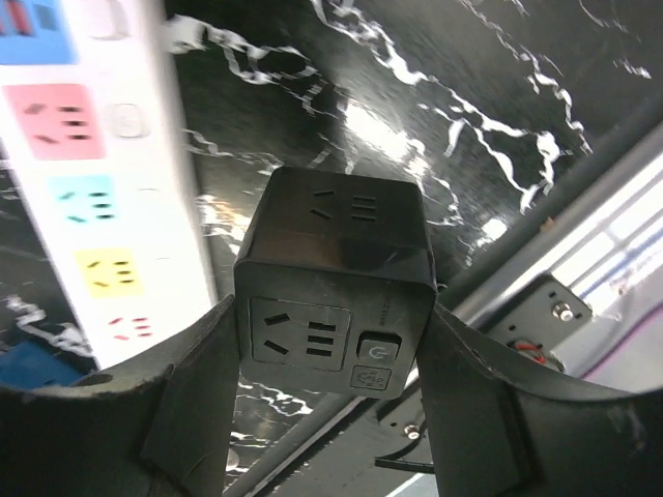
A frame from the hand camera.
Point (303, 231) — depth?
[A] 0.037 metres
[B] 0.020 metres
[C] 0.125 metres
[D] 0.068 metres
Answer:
[C]
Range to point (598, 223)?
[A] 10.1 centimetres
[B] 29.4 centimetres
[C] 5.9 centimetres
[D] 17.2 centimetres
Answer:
[B]
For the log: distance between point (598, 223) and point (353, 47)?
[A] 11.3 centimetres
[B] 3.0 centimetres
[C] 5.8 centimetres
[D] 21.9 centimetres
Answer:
[D]
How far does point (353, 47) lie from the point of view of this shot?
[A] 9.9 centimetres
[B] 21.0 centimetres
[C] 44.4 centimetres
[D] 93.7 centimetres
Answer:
[B]
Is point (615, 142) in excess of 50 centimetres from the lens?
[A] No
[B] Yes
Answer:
[A]
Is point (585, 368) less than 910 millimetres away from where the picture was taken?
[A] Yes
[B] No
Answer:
[A]
